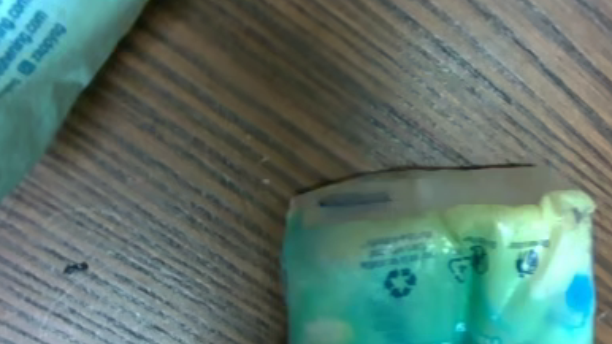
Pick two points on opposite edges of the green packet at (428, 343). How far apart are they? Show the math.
True size ≈ 5.3 cm
Edges: (287, 343), (593, 343)
Size in the image = 593 - 287 = 306 px
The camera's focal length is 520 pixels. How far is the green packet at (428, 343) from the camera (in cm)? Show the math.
Distance = focal length · true size / size in the image = 520 · 5.3 / 306 = 9.0 cm
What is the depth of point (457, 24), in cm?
9.2
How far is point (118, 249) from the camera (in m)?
0.097
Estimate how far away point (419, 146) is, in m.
0.097
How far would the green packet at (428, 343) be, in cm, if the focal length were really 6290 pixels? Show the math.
Distance = focal length · true size / size in the image = 6290 · 5.3 / 306 = 108.9 cm
